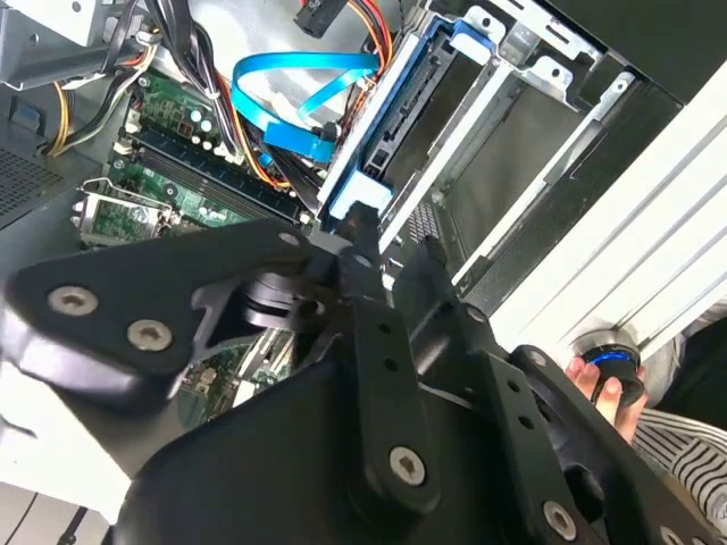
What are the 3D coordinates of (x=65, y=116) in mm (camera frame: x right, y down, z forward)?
(-208, -108, 313)

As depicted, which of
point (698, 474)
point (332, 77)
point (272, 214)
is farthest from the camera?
point (698, 474)

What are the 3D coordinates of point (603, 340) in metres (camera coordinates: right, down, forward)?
(0.240, 0.069, 0.442)

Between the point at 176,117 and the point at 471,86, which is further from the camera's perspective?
the point at 176,117

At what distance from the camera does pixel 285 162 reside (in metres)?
0.295

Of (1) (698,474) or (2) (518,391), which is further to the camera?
(1) (698,474)

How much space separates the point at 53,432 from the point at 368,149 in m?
0.179

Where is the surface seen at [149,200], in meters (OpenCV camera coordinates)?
(-0.174, -0.058, 0.369)

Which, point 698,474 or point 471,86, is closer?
point 471,86

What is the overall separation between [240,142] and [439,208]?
0.527 ft

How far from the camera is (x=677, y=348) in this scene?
2.330 ft

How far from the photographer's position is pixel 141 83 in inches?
12.69

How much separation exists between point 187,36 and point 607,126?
21.4cm

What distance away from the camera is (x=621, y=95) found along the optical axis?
0.584 ft

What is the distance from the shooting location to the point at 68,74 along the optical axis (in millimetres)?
232

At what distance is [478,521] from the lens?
0.224 feet

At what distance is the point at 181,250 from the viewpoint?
0.088 meters

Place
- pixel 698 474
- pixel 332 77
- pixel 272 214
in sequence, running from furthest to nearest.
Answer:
pixel 698 474 → pixel 272 214 → pixel 332 77

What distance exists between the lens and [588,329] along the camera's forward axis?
1.485ft

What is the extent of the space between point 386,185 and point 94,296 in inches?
6.40

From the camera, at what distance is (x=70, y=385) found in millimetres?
62

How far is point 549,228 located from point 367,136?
9.5 cm

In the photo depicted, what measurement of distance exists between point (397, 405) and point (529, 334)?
422 millimetres
